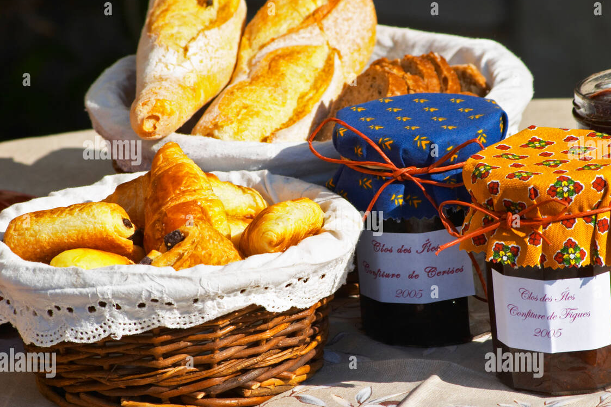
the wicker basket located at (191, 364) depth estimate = 608 mm.
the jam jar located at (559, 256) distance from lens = 587 mm.
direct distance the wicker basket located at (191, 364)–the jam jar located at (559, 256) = 190 mm.
